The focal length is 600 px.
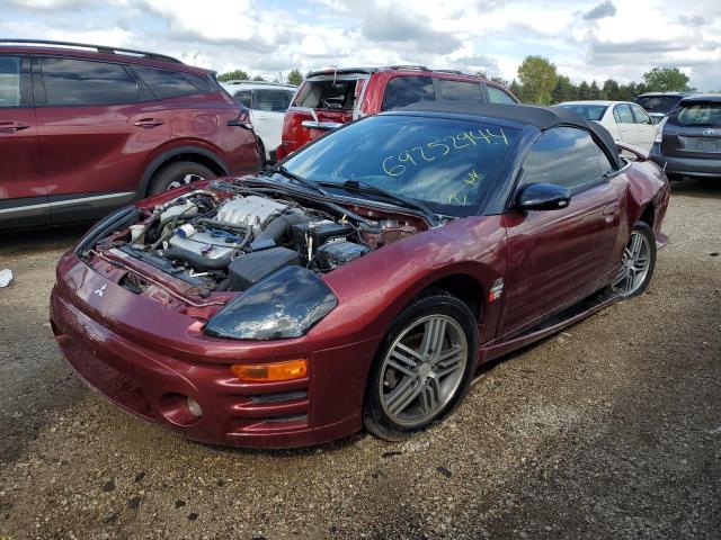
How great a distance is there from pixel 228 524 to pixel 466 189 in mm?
1907

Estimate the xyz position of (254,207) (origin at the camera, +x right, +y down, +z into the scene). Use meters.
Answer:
(-0.56, -0.33, 3.16)

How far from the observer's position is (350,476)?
8.13 feet

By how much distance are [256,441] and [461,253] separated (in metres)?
1.19

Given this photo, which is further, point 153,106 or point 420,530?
point 153,106

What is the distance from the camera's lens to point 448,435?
2789 mm

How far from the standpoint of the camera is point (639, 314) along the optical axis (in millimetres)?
4395

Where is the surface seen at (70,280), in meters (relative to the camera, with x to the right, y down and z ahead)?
(-1.34, 0.05, 2.79)

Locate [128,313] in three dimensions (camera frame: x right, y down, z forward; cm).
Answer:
(-90, 17, 236)

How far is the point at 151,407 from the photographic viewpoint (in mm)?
2328

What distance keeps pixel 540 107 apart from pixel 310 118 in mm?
3952

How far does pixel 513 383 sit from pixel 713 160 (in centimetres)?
761

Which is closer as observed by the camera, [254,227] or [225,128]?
[254,227]

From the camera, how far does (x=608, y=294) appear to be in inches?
167

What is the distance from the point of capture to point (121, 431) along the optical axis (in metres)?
2.72

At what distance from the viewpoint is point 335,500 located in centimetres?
234

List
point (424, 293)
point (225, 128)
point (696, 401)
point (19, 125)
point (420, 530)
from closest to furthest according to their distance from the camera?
point (420, 530) < point (424, 293) < point (696, 401) < point (19, 125) < point (225, 128)

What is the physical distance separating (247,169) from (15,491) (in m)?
4.58

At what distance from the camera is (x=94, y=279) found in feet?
8.77

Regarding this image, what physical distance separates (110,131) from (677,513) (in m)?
5.23

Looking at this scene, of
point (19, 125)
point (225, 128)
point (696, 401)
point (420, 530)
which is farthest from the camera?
point (225, 128)

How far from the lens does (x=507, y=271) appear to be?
296 cm

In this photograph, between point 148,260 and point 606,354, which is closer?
point 148,260
